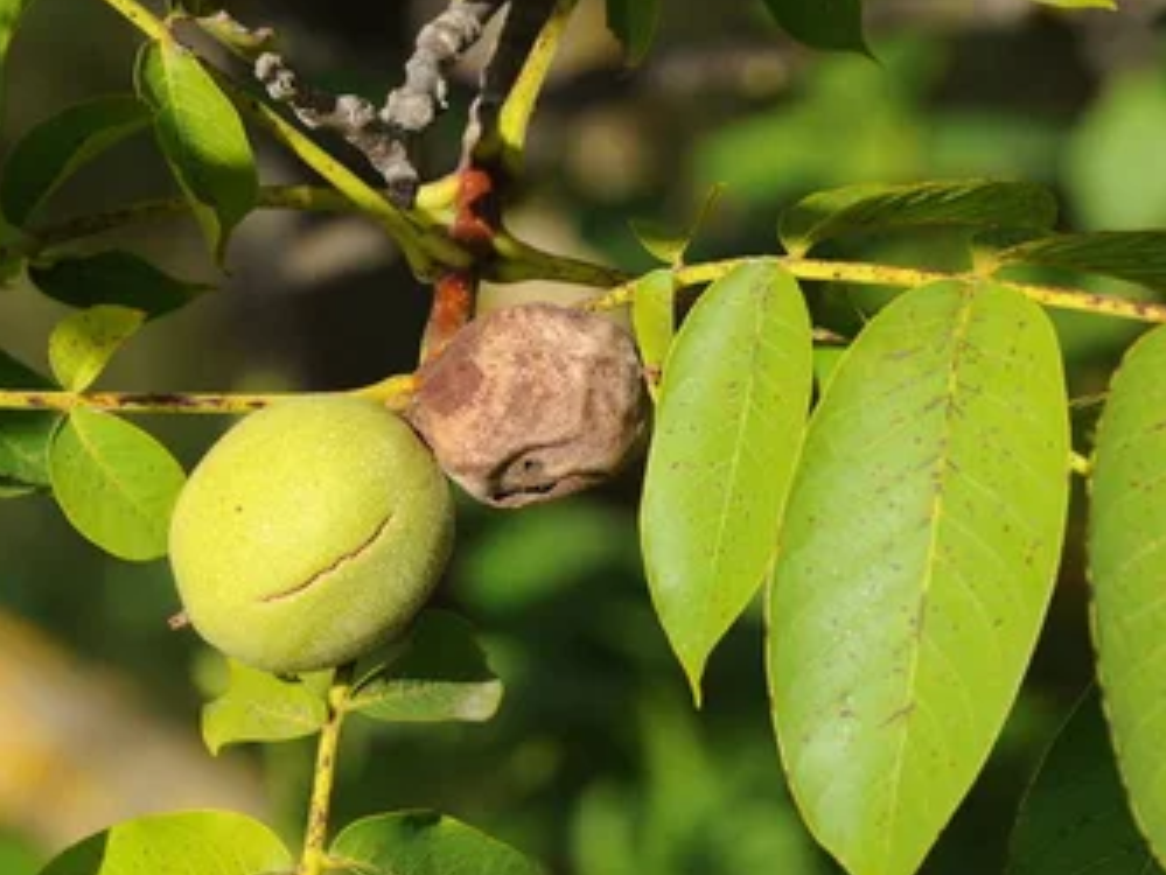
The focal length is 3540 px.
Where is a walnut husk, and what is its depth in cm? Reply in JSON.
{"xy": [533, 404], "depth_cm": 55.0}
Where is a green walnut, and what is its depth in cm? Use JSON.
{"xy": [309, 533], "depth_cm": 53.8}
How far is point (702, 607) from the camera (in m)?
0.509
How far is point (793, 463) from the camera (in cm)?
51.2
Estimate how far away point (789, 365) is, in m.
0.519
